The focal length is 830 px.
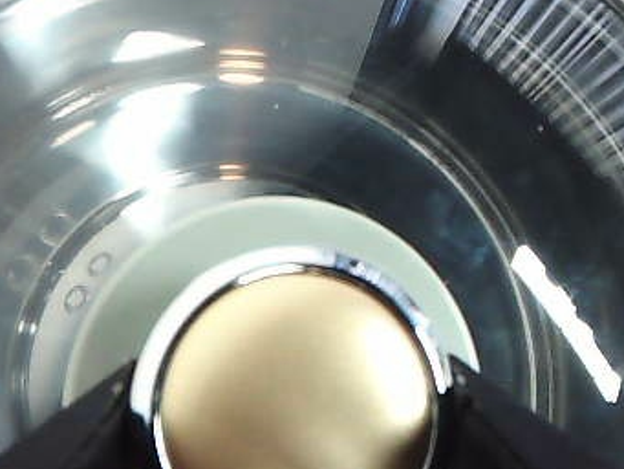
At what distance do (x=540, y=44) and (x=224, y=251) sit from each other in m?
0.10

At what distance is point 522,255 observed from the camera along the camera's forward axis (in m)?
0.23

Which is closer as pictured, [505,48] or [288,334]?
[288,334]

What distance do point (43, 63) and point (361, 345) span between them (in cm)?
12.0

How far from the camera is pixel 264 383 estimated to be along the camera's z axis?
11.1 cm

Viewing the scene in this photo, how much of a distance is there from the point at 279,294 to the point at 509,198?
0.13m

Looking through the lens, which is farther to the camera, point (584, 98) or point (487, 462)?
point (584, 98)

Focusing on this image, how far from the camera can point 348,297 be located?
0.11 meters

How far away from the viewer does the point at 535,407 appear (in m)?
0.23

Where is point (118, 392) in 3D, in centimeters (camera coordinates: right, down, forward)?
(-2.7, 2.2, 11.7)

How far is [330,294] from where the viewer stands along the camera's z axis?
0.371 ft

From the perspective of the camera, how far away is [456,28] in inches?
8.21

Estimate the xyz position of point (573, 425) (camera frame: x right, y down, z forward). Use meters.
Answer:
(0.069, 0.051, 0.224)

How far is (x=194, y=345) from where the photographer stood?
11.1 cm

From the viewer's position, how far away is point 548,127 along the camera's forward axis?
0.21 metres

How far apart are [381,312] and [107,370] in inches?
2.10

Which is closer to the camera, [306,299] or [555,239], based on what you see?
[306,299]

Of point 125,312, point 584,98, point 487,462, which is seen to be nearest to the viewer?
point 487,462

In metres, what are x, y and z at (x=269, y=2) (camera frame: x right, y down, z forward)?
(-0.010, -0.058, 0.206)

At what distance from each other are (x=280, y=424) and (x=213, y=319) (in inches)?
0.65

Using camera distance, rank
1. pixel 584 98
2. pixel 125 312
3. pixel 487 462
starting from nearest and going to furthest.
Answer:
1. pixel 487 462
2. pixel 125 312
3. pixel 584 98

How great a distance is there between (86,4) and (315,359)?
0.12 meters

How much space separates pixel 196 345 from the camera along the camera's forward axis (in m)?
0.11
